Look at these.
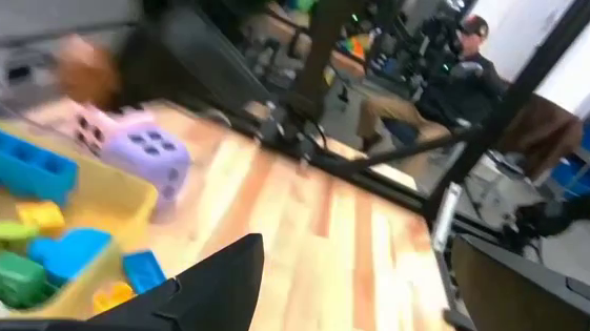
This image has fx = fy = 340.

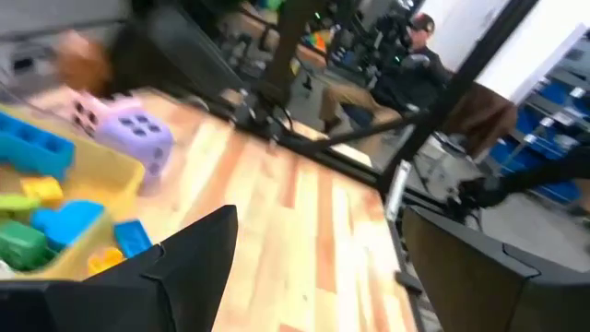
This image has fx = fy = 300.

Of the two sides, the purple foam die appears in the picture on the left.
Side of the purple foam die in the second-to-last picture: left.
